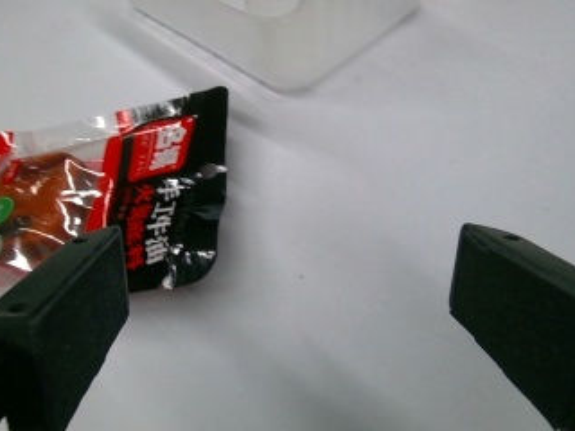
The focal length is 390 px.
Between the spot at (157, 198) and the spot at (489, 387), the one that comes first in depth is the spot at (489, 387).
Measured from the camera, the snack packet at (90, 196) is 7.1 in away.
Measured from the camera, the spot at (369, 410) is 5.5 in away.
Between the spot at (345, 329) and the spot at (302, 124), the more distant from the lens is the spot at (302, 124).
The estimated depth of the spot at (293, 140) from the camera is 8.5 in.
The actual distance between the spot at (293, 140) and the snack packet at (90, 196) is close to 4.3 in.
